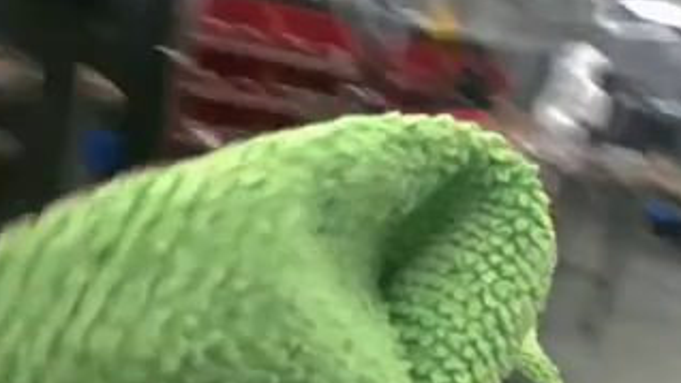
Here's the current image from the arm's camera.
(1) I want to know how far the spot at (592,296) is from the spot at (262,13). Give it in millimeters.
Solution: ~2597 millimeters
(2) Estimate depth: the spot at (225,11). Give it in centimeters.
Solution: Estimated at 421.2 centimeters.
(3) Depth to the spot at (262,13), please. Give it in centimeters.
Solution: Approximately 424.8 centimeters.
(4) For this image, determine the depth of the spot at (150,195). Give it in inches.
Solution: Estimated at 2.8 inches.
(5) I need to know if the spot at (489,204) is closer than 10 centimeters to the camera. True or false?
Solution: true
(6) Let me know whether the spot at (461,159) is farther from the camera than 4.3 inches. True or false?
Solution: false
